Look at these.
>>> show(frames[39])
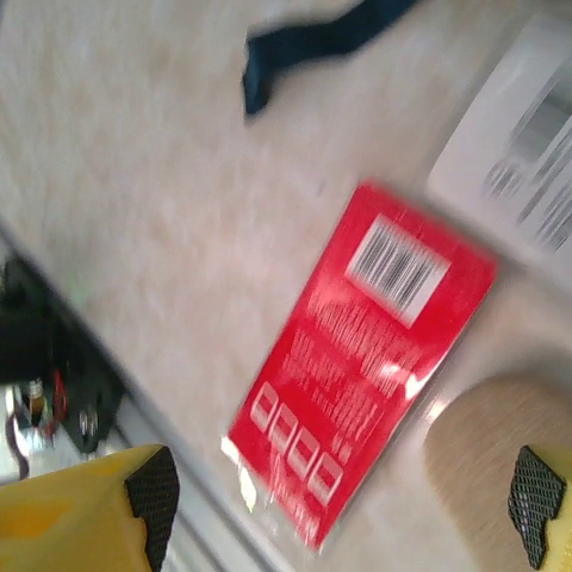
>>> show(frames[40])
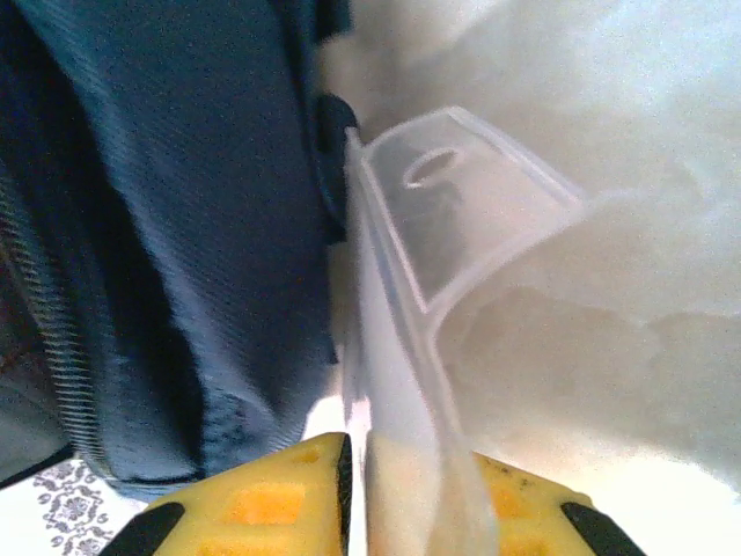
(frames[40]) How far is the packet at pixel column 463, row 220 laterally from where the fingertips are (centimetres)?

2.2 right

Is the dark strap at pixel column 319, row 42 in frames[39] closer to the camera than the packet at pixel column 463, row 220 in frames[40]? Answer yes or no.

no

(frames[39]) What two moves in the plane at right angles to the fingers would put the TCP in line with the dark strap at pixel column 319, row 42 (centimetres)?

1.1 left, then 8.3 up

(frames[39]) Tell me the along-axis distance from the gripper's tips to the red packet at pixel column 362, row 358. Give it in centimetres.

10.3

